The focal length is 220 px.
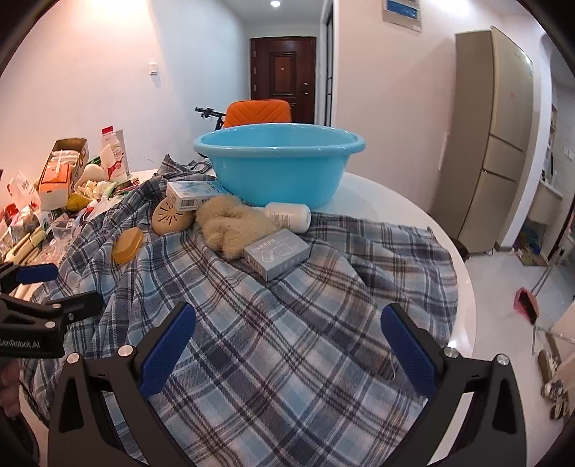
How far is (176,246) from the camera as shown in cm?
28.4

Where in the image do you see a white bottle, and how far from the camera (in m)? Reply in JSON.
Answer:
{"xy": [289, 215], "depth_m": 0.286}

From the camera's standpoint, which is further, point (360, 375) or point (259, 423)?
point (360, 375)

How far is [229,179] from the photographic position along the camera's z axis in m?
0.323

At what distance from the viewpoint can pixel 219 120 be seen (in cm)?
152.2

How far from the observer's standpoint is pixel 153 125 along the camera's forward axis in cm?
118.5

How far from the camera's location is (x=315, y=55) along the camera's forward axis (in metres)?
2.884

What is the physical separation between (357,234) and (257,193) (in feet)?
0.508

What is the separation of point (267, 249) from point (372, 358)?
16.2 cm

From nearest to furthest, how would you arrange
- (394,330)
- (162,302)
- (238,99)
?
1. (394,330)
2. (162,302)
3. (238,99)

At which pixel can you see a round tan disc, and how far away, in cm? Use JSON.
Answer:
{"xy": [170, 217], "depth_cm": 30.9}

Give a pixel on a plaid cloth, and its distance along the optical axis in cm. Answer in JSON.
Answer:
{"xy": [287, 305], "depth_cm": 21.1}

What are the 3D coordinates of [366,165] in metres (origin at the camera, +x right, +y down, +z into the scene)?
(0.620, -0.580, 1.566)

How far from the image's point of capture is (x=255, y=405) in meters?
0.131

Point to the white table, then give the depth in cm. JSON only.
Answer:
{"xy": [388, 194], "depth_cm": 44.2}

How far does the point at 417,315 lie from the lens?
7.29 inches

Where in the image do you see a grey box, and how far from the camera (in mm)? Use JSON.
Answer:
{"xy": [276, 253], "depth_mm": 249}

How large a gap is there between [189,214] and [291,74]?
4123 millimetres

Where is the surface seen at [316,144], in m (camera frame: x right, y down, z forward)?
(0.067, -0.220, 0.469)

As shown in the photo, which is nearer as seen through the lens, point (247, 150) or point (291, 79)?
point (247, 150)

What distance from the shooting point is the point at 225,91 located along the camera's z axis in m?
2.275

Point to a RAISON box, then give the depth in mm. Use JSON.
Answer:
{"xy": [194, 194], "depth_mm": 284}

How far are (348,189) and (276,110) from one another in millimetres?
806
